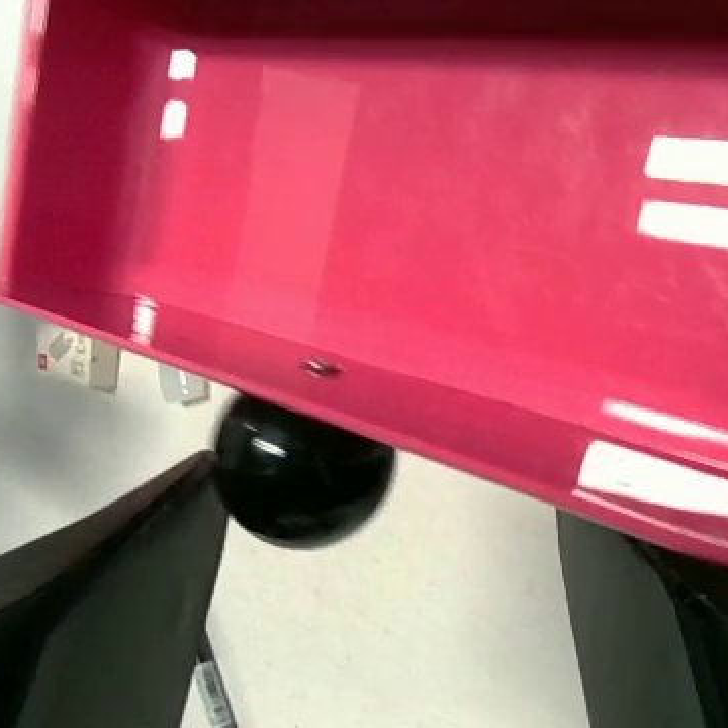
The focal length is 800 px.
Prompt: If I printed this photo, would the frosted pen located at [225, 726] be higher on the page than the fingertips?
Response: no

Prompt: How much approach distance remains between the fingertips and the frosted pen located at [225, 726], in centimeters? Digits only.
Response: 2.4

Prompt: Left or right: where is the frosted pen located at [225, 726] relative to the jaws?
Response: left

